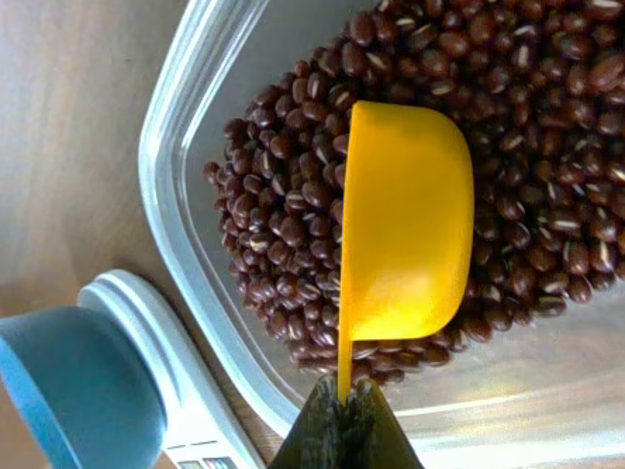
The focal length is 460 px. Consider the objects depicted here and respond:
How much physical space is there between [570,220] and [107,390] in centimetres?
31.1

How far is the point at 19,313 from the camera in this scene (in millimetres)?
911

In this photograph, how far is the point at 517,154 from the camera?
10.1cm

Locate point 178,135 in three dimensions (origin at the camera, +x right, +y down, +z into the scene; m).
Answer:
(-0.039, -0.029, 0.137)

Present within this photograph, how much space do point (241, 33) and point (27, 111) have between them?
441 mm

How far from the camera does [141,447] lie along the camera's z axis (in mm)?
332

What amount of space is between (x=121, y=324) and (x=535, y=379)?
29.0 cm

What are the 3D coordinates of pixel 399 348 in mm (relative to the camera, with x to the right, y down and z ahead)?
(24, 32, 126)

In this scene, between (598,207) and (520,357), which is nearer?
(598,207)

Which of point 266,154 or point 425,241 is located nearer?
point 425,241

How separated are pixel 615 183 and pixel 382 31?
0.209 ft

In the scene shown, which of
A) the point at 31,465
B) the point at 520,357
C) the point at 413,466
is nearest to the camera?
the point at 413,466

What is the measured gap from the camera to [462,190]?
0.324 feet

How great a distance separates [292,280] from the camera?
0.459 ft

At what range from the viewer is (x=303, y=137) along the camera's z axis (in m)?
0.13

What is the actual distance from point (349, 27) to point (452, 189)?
0.05m

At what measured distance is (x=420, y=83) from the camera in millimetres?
110

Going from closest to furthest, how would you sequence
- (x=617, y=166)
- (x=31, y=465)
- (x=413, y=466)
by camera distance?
1. (x=413, y=466)
2. (x=617, y=166)
3. (x=31, y=465)

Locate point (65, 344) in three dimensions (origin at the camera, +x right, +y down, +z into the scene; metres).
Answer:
(-0.164, 0.074, 0.320)

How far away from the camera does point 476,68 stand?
101 mm

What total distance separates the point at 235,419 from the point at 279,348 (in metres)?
0.23

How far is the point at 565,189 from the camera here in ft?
0.31

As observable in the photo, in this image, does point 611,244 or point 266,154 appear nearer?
point 611,244
